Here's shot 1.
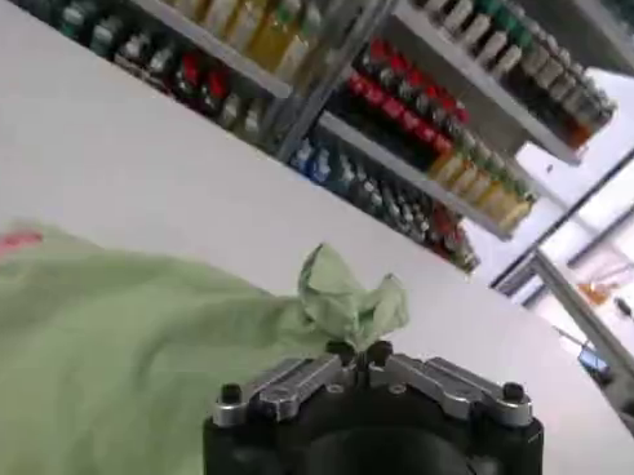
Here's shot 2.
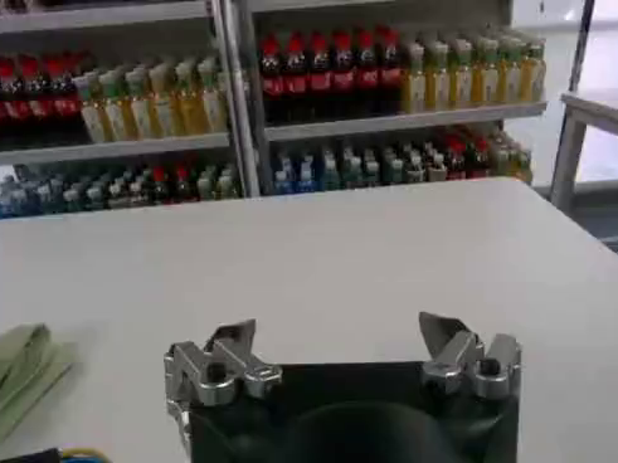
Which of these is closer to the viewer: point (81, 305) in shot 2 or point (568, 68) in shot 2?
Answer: Point (81, 305) in shot 2
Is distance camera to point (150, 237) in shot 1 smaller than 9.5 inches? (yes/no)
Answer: No
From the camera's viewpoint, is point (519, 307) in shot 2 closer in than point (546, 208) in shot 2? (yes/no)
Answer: Yes
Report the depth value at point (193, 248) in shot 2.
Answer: 20.4 inches
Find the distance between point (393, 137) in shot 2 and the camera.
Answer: 60.5 inches
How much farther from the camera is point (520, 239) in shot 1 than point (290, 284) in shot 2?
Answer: 79.1 inches
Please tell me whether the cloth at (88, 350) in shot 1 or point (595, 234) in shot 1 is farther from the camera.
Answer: Point (595, 234) in shot 1
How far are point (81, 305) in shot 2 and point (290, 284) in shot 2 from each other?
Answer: 8.4 inches
